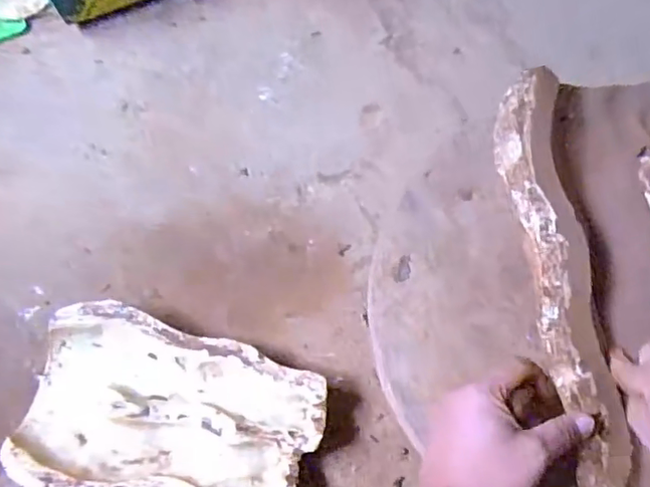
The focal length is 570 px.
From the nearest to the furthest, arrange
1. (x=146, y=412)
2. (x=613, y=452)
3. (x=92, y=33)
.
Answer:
(x=613, y=452) < (x=146, y=412) < (x=92, y=33)

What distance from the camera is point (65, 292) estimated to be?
2.600ft

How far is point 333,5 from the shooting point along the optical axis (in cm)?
94.5

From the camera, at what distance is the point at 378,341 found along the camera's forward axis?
466mm

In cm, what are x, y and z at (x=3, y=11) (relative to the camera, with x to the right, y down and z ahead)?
(-48.1, -34.3, 94.9)

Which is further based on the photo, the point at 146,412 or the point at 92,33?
the point at 92,33

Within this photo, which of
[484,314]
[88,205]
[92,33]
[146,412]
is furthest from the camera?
[92,33]

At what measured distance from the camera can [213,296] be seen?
77.3 cm

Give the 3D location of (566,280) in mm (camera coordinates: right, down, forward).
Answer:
(183, 28, 418)

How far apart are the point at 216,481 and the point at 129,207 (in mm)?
414

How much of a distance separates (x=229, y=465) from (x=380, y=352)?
0.968ft

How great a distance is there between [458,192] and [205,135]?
477mm

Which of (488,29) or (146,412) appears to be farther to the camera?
(488,29)

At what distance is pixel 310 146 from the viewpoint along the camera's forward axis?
86.1 cm

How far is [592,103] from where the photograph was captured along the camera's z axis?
504 millimetres

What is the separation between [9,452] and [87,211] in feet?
1.132

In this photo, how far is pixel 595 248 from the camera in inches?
18.26

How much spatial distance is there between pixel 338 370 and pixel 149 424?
9.53 inches

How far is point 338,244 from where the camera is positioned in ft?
2.621

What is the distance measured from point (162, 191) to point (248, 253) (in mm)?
165

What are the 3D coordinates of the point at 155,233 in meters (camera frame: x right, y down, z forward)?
(-0.236, -0.010, 0.828)

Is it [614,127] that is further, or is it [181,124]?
[181,124]

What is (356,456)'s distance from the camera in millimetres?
701
